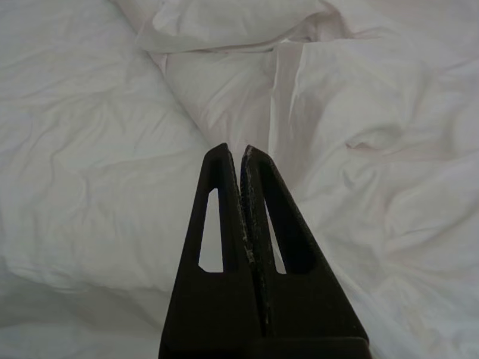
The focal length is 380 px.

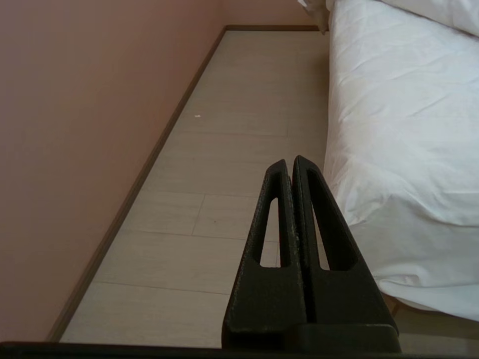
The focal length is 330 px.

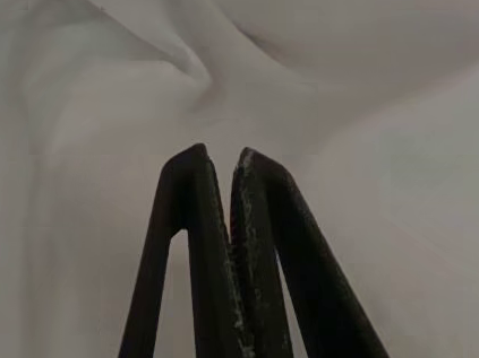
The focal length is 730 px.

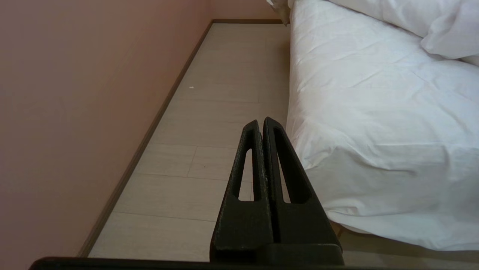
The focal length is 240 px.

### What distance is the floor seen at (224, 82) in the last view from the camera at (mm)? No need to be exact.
Approximately 1721 mm.

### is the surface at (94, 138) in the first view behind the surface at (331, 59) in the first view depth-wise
yes

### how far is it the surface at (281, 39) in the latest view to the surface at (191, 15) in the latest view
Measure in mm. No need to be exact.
Close to 840 mm.

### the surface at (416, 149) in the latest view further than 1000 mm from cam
no

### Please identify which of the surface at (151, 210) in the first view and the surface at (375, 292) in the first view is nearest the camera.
The nearer one is the surface at (375, 292) in the first view.

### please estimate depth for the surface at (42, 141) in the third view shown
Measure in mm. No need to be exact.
About 294 mm.

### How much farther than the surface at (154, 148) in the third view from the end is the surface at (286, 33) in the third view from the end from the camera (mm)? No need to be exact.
1105 mm more distance.

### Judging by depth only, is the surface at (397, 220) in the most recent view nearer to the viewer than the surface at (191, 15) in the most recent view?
yes

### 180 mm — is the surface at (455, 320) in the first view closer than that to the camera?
no

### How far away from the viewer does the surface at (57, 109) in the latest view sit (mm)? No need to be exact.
Approximately 728 mm.

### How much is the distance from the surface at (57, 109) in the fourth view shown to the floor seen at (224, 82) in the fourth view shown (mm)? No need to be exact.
Just about 1130 mm.

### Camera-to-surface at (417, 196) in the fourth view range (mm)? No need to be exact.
The camera is 521 mm from the surface at (417, 196) in the fourth view.

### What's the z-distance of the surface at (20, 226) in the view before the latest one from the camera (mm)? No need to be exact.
It's 286 mm away.

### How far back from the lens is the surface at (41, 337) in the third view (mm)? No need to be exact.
Depth: 269 mm.

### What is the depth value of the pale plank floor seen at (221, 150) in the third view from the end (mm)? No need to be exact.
1485 mm from the camera.

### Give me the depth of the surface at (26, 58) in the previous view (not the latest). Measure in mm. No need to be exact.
310 mm, roughly.

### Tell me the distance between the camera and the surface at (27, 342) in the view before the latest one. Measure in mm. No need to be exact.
The depth is 270 mm.

